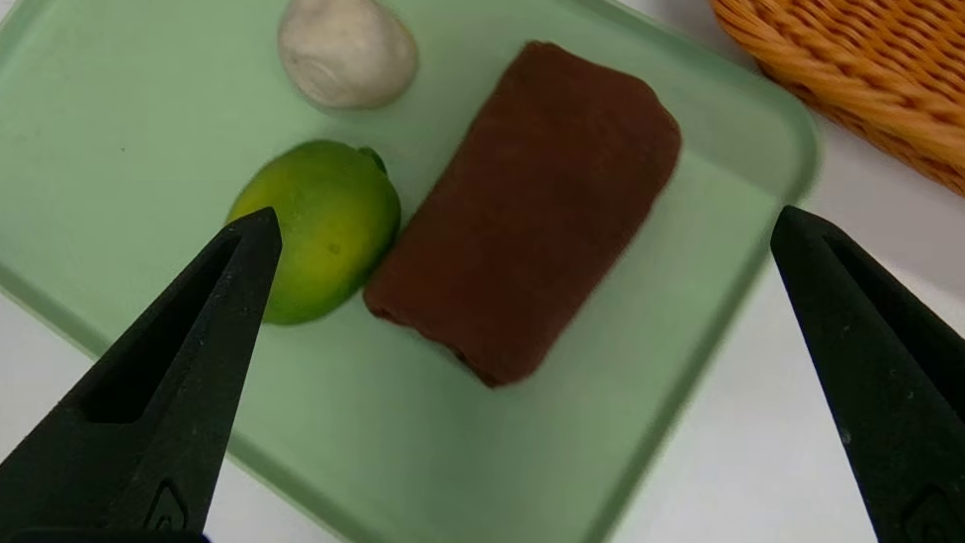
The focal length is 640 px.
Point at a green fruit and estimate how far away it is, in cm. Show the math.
Location: (325, 188)
Endpoints: (291, 150), (346, 300)
Span in the image = sqrt((346 - 291)^2 + (300 - 150)^2) = 160 px
True span ≈ 6.2 cm
Distance = focal length * true span / span in the image = 640 * 6.2 / 160 = 24.8 cm
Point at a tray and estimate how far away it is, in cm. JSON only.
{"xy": [123, 106], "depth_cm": 32.4}
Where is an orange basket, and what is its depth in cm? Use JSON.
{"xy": [905, 2], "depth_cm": 28.6}
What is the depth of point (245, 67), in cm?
32.2
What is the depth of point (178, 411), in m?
0.08
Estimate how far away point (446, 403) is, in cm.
28.6
